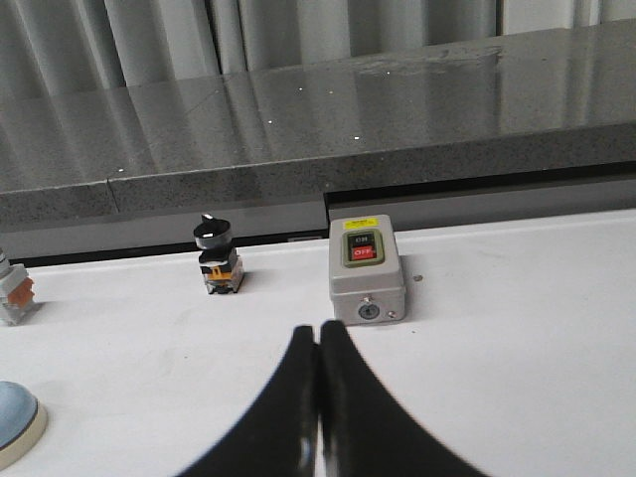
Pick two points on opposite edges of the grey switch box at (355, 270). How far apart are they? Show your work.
Real size ≈ 5.5 cm
Edges: (329, 274), (400, 266)
Apparent size = √((400 - 329)² + (274 - 266)²) = 71 px
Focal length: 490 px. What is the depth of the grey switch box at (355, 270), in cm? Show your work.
Depth = focal length × real size / apparent size = 490 × 5.5 / 71 = 38.0 cm
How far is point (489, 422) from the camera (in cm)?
29.8
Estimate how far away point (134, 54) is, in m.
1.079
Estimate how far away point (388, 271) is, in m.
0.371
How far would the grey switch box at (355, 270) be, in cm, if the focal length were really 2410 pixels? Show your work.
Depth = focal length × real size / apparent size = 2410 × 5.5 / 71 = 186.7 cm
